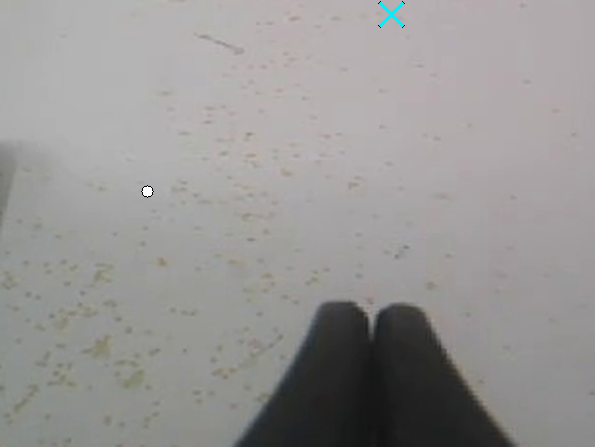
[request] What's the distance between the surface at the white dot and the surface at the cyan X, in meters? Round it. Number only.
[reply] 0.17
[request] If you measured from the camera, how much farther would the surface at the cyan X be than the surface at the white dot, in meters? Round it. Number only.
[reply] 0.08
